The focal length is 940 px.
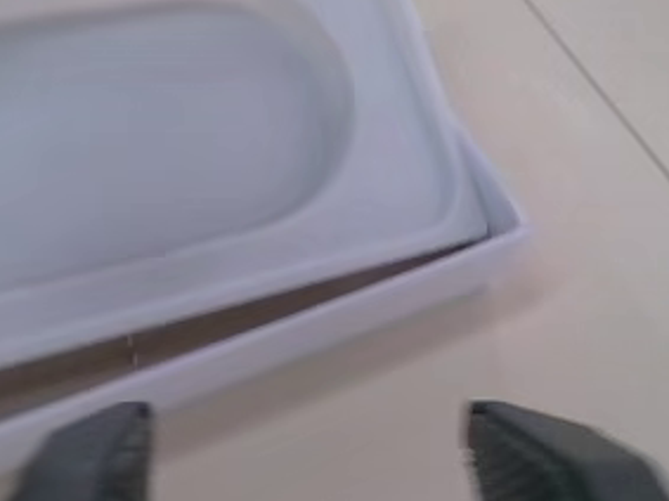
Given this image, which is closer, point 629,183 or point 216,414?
point 216,414

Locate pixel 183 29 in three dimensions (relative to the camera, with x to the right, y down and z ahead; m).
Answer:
(-0.034, -0.050, 0.215)

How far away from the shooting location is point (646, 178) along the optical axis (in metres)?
0.260

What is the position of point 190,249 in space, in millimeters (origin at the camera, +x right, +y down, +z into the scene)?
(-28, 0, 184)

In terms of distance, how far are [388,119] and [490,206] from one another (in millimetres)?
31

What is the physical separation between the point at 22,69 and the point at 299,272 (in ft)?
0.237

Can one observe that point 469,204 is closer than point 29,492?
No

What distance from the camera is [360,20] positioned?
0.227m

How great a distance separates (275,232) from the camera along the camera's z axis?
19.4 cm

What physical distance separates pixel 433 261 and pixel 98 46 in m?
0.087

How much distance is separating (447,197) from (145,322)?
0.264 ft

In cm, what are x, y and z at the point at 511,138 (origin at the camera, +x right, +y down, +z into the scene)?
(4.5, -2.8, 25.3)

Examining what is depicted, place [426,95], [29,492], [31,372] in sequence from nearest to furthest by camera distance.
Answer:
[29,492] < [31,372] < [426,95]

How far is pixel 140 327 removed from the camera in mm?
172

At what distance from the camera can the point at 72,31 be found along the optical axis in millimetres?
203

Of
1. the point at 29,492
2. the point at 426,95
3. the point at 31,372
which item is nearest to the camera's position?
the point at 29,492

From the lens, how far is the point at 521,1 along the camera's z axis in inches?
11.62

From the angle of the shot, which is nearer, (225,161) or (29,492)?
(29,492)

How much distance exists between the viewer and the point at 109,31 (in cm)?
20.7

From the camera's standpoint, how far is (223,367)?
0.572 feet

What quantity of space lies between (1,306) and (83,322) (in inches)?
0.59

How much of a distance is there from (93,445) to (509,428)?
0.130ft

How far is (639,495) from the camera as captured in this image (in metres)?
0.073
